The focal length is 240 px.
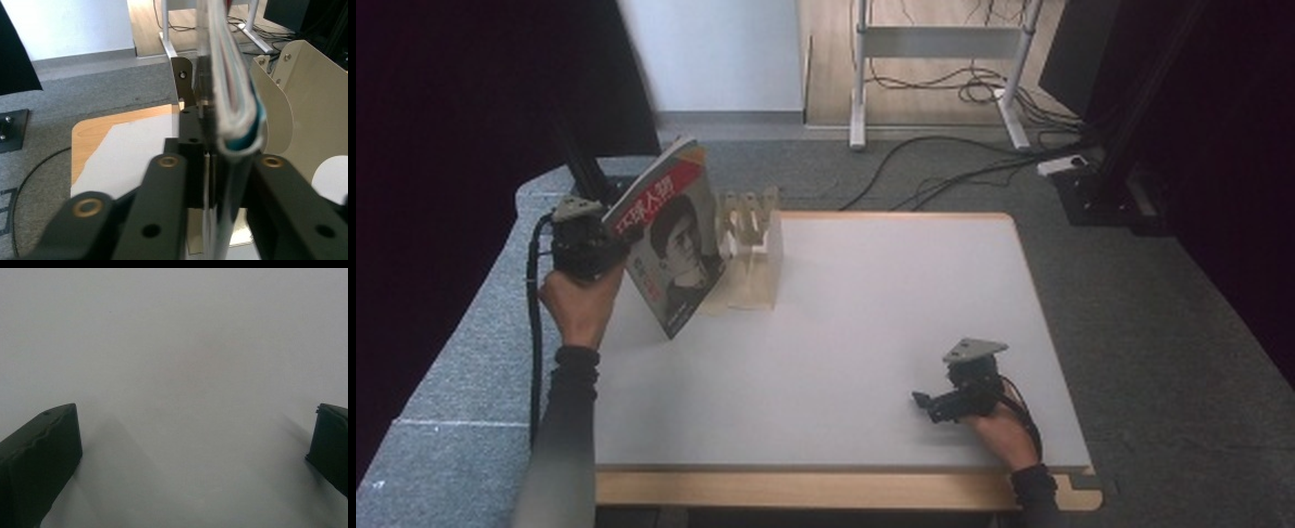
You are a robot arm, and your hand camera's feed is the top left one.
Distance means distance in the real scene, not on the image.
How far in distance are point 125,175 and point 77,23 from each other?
148.3 centimetres

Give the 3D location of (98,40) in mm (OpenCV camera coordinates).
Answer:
(-507, -607, 1634)

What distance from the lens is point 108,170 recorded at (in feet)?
1.163

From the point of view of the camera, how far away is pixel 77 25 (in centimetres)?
152.8

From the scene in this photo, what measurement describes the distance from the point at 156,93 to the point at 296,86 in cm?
126.4

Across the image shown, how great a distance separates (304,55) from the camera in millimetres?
267

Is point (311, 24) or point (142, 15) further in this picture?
point (142, 15)

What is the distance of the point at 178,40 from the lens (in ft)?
6.539

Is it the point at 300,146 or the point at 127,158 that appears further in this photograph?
the point at 127,158

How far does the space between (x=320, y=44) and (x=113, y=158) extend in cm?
188.9

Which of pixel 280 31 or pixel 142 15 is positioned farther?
pixel 142 15

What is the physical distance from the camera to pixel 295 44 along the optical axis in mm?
269

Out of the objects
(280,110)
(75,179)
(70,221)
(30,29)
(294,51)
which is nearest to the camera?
(70,221)

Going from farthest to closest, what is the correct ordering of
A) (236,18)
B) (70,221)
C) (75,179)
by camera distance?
(236,18)
(75,179)
(70,221)

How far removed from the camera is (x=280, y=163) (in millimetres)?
73

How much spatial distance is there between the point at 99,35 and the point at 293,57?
1579 mm

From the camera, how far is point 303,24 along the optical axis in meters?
1.703

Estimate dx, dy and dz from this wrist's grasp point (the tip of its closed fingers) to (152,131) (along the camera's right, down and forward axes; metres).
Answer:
(-0.053, 0.001, 0.295)

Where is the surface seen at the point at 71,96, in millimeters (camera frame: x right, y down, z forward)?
(-628, -204, 1498)

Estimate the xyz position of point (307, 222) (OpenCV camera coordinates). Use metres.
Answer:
(0.030, 0.021, 0.050)

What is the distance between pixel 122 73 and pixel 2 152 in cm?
83.4

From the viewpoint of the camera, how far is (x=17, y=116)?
1.357m

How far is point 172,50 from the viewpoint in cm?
182.2

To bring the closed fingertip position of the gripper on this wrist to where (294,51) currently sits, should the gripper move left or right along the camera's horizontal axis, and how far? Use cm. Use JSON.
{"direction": "right", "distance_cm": 12.7}

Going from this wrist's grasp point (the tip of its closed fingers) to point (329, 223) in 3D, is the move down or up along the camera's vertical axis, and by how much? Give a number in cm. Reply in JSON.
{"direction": "down", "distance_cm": 1.9}

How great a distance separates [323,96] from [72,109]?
140.2cm

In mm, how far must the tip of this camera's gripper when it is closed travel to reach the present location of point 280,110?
154
